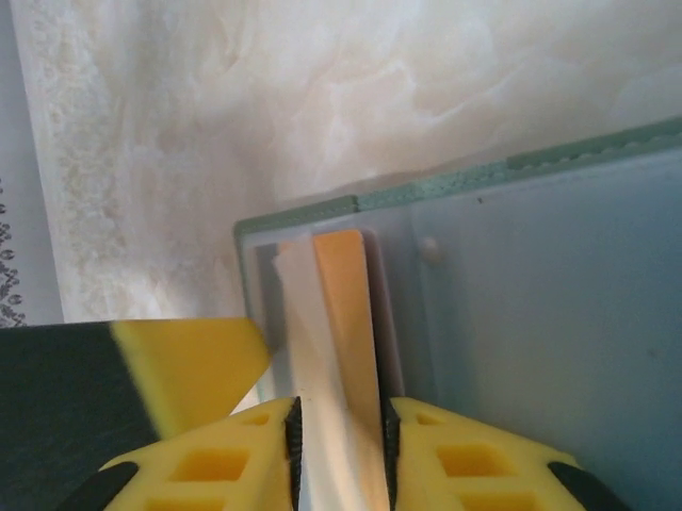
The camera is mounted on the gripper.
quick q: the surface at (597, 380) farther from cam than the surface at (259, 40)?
no
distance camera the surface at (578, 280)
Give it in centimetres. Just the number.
7.5
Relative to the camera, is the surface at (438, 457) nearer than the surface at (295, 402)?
yes
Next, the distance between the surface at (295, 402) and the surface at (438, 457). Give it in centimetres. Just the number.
3.3
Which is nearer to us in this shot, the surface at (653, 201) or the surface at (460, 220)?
surface at (653, 201)
